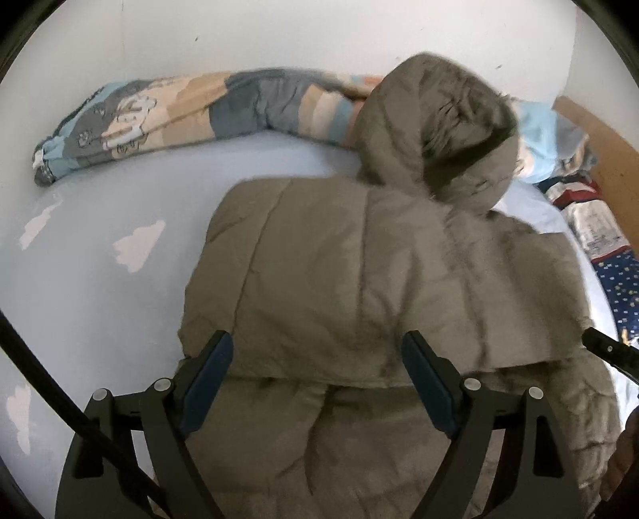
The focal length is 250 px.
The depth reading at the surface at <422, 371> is 3.0 inches.
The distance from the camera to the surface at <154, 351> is 6.6 inches.
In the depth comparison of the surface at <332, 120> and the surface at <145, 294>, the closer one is the surface at <145, 294>.
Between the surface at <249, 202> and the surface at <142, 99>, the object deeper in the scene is the surface at <142, 99>.
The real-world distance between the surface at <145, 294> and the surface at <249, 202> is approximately 5.5 inches.
